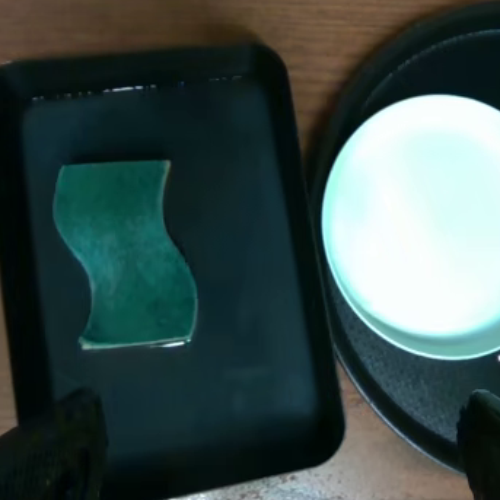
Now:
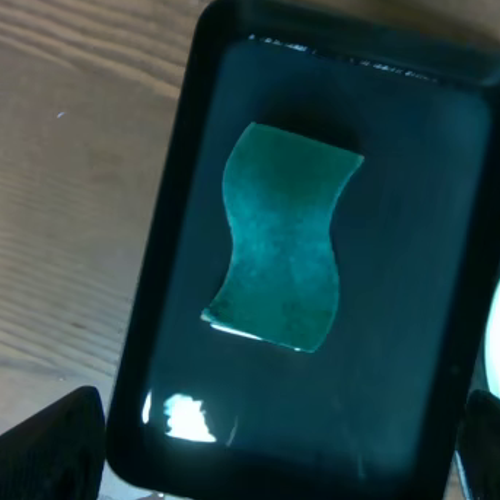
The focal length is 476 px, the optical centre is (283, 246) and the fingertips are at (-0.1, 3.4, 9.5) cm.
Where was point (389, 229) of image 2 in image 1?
[219, 211]
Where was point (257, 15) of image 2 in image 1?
[28, 78]
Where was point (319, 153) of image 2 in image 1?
[129, 171]
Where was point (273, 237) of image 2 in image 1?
[116, 254]
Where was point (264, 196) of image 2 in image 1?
[96, 223]
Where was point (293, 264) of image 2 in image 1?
[143, 270]
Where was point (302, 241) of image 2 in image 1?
[143, 248]
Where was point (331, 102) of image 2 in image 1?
[127, 127]
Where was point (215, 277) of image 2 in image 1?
[84, 309]
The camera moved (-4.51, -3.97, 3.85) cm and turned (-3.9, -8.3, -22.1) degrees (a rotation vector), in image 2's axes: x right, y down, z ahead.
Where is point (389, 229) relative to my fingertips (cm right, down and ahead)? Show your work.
In image 1: (219, 211)
Lens distortion: small
Without the rotation = (219, 211) rotated by (3.9, 8.3, 22.1) degrees = (310, 171)
Shift in x = 310 - 389 = -79 px
Pixels from centre = 310 - 283 = 27 px
Depth = (focal length × move right - pixels from centre × move ahead) / shift = (476 × (-4.51) - 27 × 3.85) / (-79) = (-2146.76 - 103.95) / (-79) = -2250.71 / (-79) = 28.5 cm
Right of the camera = (x - centre x) × depth / focal length = (389 - 283) × 28.5 / 476 = 6.3 cm
Down from the camera = (y - centre y) × depth / focal length = (229 - 246) × 28.5 / 476 = -1.0 cm
From the fingertips = (right, down, depth) - fingertips = (6.3, -1.0, 28.5) - (-0.1, 3.4, 9.5) = (6.4, -4.4, 19.0) cm
Would closing now pinch that exact spot? no
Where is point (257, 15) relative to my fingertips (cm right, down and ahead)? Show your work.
In image 1: (28, 78)
Lens distortion: small
Without the rotation = (28, 78) rotated by (3.9, 8.3, 22.1) degrees = (187, -18)
Shift in x = 187 - 257 = -70 px
Pixels from centre = 187 - 283 = -96 px
Depth = (focal length × move right - pixels from centre × move ahead) / shift = (476 × (-4.51) - (-96) × 3.85) / (-70) = (-2146.76 - (-369.6)) / (-70) = -1777.16 / (-70) = 25.4 cm
Right of the camera ≈ -1.4 cm
Down from the camera ≈ -12.5 cm
From the fingertips = (right, down, depth) - fingertips = (-1.4, -12.5, 25.4) - (-0.1, 3.4, 9.5) = (-1.3, -15.9, 15.9) cm
Would closing now pinch that exact spot? no
